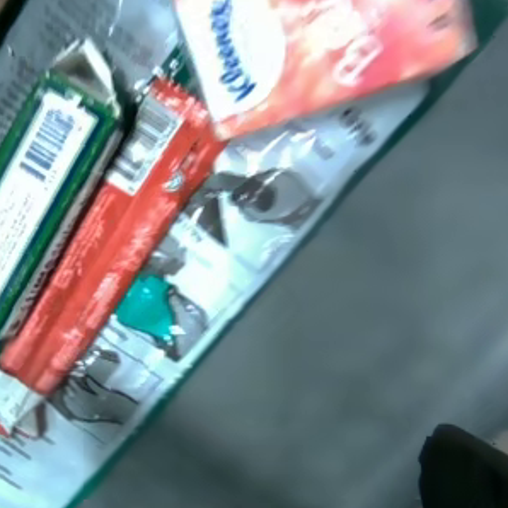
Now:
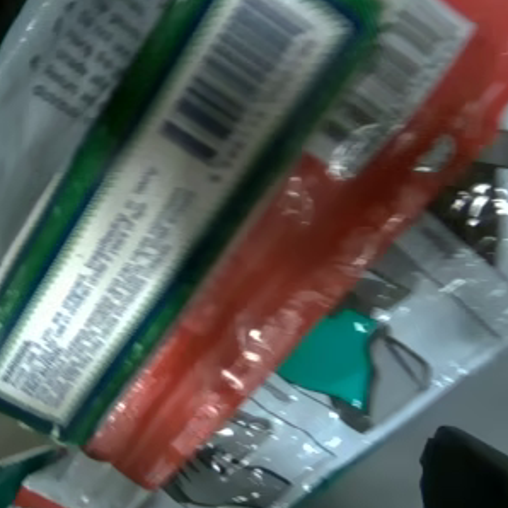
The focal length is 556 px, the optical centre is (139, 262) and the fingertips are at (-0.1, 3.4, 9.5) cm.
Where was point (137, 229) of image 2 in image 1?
[11, 215]
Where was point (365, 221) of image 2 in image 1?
[145, 218]
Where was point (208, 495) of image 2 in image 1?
[86, 412]
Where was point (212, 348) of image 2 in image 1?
[70, 298]
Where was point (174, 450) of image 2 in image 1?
[54, 365]
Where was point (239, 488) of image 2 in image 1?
[105, 407]
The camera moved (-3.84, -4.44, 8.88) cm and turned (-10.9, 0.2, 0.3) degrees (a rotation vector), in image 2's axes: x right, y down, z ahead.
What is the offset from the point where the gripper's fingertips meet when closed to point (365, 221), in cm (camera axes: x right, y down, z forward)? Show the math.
Same point in image 1: (145, 218)
Lens distortion: small
Without the rotation = (145, 218) rotated by (10.9, -0.2, -0.3) degrees = (143, 109)
Shift in x = 143 - 365 = -222 px
Pixels from centre = 143 - 139 = 4 px
Depth = (focal length × move right - pixels from centre × move ahead) / shift = (556 × (-3.84) - 4 × 8.88) / (-222) = (-2135.04 - 35.52) / (-222) = -2170.56 / (-222) = 9.8 cm
Right of the camera = (x - centre x) × depth / focal length = (365 - 139) × 9.8 / 556 = 4.0 cm
Down from the camera = (y - centre y) × depth / focal length = (221 - 262) × 9.8 / 556 = -0.7 cm
Offset = (right, down, depth) - fingertips = (4.0, -0.7, 9.8) - (-0.1, 3.4, 9.5) = (4.1, -4.1, 0.3) cm
Between the fingers? no
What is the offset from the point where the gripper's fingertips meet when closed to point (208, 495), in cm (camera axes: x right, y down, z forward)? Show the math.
Same point in image 1: (86, 412)
Lens distortion: small
Without the rotation = (86, 412) rotated by (10.9, -0.2, -0.3) degrees = (86, 303)
Shift in y = 303 - 495 = -192 px
Pixels from centre = 303 - 262 = 41 px
Depth = (focal length × move down - pixels from centre × move ahead) / shift = (556 × (-4.44) - 41 × 8.88) / (-192) = (-2468.64 - 364.08) / (-192) = -2832.72 / (-192) = 14.8 cm
Right of the camera = (x - centre x) × depth / focal length = (208 - 139) × 14.8 / 556 = 1.8 cm
Down from the camera = (y - centre y) × depth / focal length = (495 - 262) × 14.8 / 556 = 6.2 cm
Offset = (right, down, depth) - fingertips = (1.8, 6.2, 14.8) - (-0.1, 3.4, 9.5) = (1.9, 2.8, 5.3) cm
Between the fingers? no
